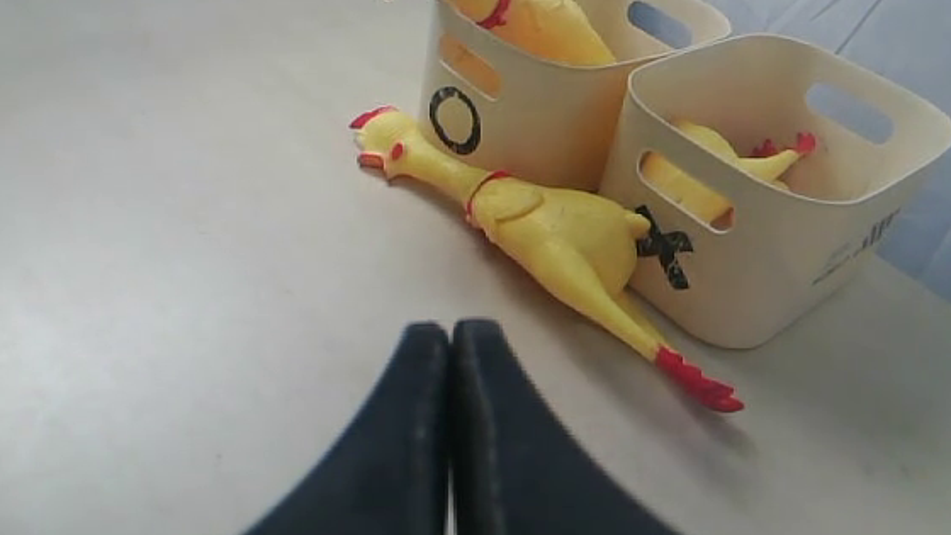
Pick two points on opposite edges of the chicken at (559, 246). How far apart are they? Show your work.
Real size ≈ 7.1 cm
Opposite edges: (537, 279), (595, 196)
Size in the image = √((595 − 537)² + (279 − 196)²) = 101 px
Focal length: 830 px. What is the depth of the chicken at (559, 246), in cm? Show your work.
Depth = focal length × real size ÷ size in the image = 830 × 7.1 ÷ 101 = 58.3 cm
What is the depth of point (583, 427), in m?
0.509
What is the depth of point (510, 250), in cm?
58.4
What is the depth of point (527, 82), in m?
0.606
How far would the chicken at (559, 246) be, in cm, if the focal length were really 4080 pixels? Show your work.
Depth = focal length × real size ÷ size in the image = 4080 × 7.1 ÷ 101 = 286.8 cm
